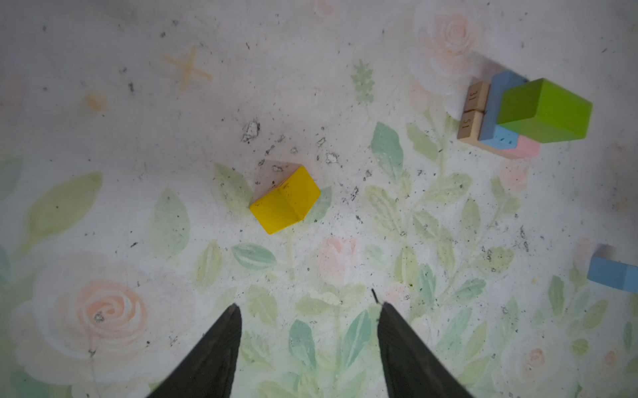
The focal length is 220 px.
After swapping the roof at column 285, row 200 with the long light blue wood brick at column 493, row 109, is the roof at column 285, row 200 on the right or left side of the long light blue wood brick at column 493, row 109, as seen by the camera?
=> Right
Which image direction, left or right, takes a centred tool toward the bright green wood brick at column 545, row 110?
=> Right
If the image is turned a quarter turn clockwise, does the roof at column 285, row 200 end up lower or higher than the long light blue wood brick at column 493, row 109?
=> Higher
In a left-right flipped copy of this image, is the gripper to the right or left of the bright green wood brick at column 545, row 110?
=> Right
